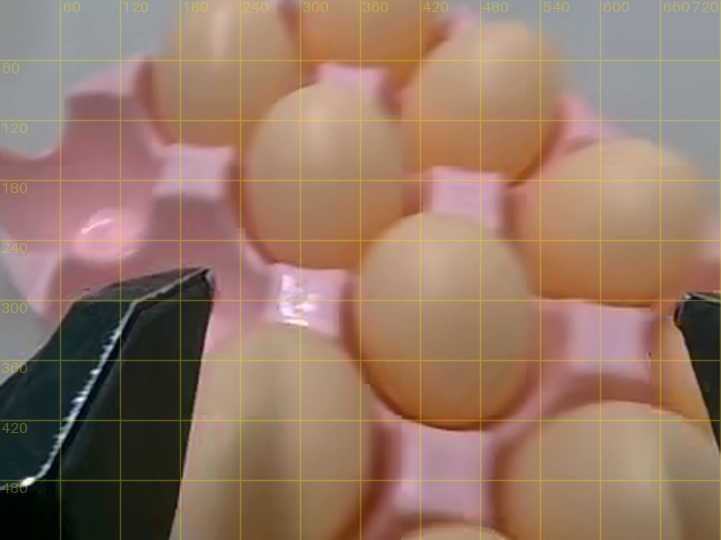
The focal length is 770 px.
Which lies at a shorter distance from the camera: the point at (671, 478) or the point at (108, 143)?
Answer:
The point at (671, 478).
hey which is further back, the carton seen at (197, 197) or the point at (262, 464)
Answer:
The carton seen at (197, 197).
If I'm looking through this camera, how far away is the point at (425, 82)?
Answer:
Roughly 193 millimeters.
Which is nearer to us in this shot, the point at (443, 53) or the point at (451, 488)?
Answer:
The point at (451, 488).
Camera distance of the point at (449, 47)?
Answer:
Roughly 194 millimeters.
